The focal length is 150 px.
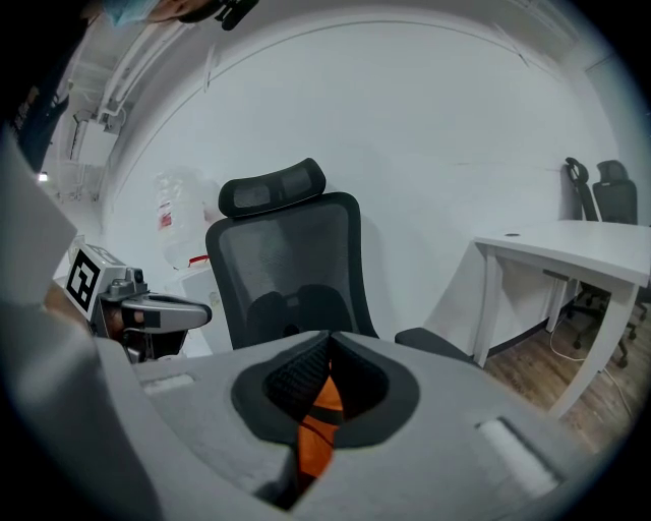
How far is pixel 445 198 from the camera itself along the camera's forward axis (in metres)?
0.527

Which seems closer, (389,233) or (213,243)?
(213,243)

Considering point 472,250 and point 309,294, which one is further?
point 472,250

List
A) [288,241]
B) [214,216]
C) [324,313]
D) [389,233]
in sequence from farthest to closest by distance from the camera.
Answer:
[214,216], [389,233], [288,241], [324,313]

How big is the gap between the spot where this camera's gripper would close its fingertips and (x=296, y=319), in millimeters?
380

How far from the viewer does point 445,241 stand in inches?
21.95

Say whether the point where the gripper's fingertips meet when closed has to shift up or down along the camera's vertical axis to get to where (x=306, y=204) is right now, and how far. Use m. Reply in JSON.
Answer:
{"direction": "up", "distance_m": 0.234}

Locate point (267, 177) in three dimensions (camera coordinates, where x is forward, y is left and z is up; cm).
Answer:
(53.1, 23.7, 30.6)

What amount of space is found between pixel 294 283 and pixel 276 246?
0.143 m

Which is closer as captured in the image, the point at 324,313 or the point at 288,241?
the point at 324,313

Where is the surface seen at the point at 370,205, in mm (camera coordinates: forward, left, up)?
(583, -167, 206)

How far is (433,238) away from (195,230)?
3.455ft

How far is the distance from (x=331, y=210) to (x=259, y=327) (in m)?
0.449

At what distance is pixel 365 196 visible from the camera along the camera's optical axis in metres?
0.580

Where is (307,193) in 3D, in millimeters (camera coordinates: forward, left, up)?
(486, 69, 209)

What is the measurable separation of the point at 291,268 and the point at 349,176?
423mm

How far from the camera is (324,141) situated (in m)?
0.562

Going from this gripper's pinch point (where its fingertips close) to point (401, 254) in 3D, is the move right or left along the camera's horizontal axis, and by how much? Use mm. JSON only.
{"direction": "right", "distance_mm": 305}

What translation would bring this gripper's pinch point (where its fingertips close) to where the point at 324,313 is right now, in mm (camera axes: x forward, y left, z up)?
(346, 4, -121)

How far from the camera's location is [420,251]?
22.93 inches

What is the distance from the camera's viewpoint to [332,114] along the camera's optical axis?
0.532 m

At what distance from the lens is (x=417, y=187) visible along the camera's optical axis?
21.25 inches

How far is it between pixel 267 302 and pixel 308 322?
14.3cm

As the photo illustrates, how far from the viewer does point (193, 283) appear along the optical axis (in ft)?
1.636

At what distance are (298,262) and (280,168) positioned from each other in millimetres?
437

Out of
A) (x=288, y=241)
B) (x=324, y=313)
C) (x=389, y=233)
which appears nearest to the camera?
(x=324, y=313)

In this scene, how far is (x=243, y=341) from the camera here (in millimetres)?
423
